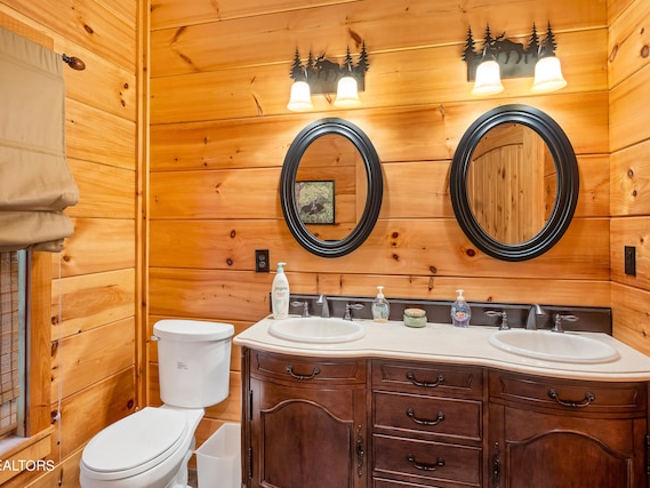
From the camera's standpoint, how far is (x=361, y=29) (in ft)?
6.41

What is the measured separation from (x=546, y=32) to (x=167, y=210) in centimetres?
212

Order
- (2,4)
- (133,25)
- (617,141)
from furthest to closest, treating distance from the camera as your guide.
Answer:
(133,25) → (617,141) → (2,4)

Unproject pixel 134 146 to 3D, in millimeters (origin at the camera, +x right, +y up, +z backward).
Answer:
(-1073, 546, -2114)

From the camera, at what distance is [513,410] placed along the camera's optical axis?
135cm

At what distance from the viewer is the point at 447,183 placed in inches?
73.2

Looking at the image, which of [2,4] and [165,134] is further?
[165,134]

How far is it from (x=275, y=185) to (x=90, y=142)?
0.91 m

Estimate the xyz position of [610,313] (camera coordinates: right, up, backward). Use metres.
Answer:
(1.26, -0.31, -1.71)

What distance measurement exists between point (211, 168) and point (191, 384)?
1149 millimetres

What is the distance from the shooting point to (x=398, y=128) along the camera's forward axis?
1906mm

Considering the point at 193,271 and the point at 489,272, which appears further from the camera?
the point at 193,271

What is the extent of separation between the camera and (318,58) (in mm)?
1995

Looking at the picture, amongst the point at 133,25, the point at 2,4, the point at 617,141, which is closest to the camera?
the point at 2,4

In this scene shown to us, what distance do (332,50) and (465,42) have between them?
2.14 feet

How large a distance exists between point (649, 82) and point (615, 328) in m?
1.00

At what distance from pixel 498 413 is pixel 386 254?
843 millimetres

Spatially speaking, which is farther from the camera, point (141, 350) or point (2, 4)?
point (141, 350)

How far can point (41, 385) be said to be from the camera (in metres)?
1.55

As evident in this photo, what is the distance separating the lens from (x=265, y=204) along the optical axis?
2.07 meters

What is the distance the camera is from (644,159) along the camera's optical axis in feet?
4.83

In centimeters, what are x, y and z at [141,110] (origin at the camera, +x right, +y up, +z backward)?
(-105, 76, -214)

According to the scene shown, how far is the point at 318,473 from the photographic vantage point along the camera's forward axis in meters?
1.51
